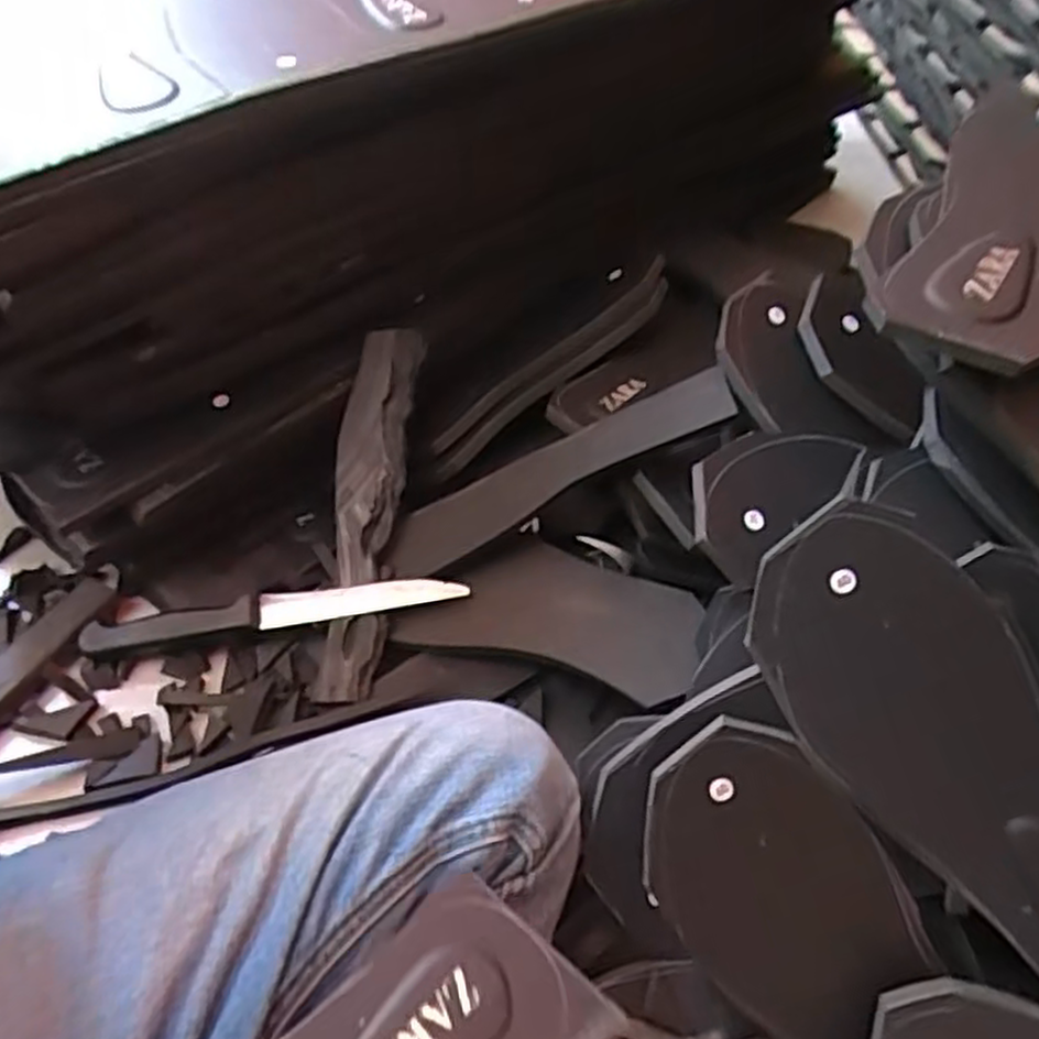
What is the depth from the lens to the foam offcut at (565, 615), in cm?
52.7
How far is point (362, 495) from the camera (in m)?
0.554
